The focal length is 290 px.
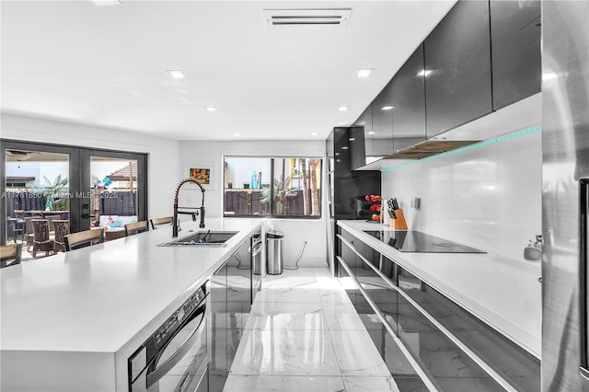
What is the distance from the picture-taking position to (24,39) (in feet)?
6.40

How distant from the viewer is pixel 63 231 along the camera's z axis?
14.4 ft

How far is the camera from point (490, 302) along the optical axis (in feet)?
3.52

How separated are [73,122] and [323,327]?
4433mm

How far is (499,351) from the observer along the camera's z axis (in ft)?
3.16

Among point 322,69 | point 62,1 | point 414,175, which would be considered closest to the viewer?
point 62,1

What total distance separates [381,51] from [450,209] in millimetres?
1372

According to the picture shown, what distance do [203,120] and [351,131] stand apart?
2.14 meters

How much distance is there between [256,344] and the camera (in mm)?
2566

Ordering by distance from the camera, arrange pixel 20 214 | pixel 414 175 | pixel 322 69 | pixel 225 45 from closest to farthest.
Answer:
1. pixel 225 45
2. pixel 322 69
3. pixel 414 175
4. pixel 20 214

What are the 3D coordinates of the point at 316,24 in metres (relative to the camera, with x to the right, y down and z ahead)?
(0.13, -1.04, 1.78)

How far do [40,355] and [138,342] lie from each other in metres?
0.20

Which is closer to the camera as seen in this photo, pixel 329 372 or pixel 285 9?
pixel 285 9

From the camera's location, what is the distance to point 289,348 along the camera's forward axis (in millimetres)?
2518

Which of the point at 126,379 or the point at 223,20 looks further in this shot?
the point at 223,20

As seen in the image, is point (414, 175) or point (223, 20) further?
point (414, 175)

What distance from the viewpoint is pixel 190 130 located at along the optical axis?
4777 millimetres

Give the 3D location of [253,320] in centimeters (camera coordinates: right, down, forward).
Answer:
(-43, 131, 307)

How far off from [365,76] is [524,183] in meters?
1.50

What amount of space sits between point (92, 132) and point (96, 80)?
91.2 inches

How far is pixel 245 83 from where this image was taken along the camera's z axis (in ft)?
8.96

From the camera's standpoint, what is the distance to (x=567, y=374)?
45 centimetres

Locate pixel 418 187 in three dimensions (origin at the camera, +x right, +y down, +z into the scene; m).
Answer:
(1.30, -0.09, 3.08)
